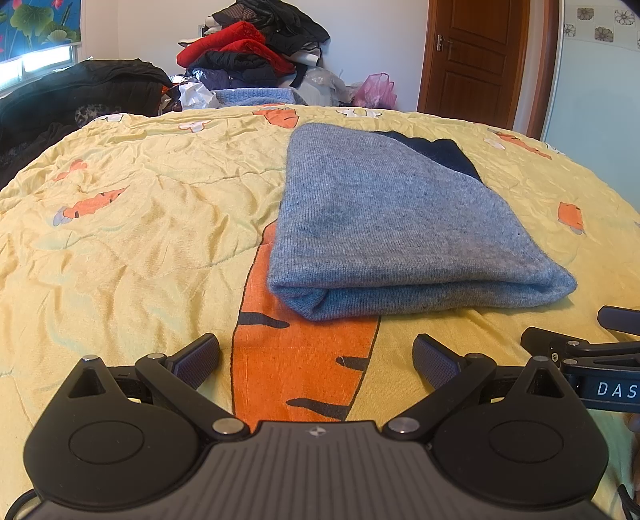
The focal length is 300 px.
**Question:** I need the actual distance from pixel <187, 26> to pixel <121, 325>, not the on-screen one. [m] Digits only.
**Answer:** 2.676

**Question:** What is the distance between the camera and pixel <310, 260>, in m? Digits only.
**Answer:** 0.154

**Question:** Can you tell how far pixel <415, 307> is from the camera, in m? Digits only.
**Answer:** 0.160

